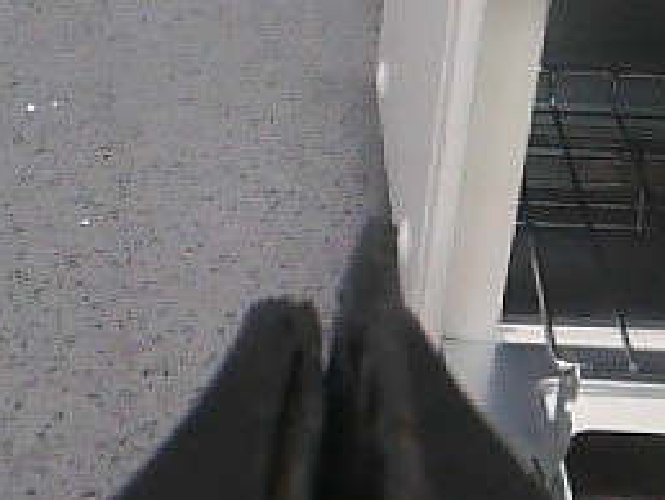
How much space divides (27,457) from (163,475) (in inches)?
13.63

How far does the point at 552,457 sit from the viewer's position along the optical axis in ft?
1.22

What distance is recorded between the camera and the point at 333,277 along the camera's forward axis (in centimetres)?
50.9

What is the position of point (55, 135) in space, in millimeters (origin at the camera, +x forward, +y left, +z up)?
(586, 129, 53)

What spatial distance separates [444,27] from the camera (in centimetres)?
35.9

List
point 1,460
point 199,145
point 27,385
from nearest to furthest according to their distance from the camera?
point 1,460 → point 27,385 → point 199,145

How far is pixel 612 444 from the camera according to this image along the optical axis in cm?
43.6

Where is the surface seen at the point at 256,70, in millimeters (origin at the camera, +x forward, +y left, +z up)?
(652, 40, 93)

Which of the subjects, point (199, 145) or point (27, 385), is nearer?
point (27, 385)

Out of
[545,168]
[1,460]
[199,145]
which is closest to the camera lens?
[1,460]

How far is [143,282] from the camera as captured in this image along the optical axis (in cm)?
49.8

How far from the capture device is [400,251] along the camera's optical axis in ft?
1.43

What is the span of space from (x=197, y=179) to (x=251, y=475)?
18.97 inches

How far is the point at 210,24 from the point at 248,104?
0.09m

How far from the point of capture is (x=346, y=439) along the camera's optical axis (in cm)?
10.7

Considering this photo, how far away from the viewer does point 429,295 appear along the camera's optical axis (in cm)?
40.1

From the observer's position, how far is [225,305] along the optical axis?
489 mm

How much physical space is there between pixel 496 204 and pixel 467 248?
0.02 meters

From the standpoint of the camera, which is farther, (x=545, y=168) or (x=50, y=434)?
(x=545, y=168)

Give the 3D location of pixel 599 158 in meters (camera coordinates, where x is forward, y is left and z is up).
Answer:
(0.531, -0.113, 0.039)

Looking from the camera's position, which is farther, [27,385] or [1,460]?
[27,385]

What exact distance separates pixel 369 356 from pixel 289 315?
13mm

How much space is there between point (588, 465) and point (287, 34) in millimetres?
344
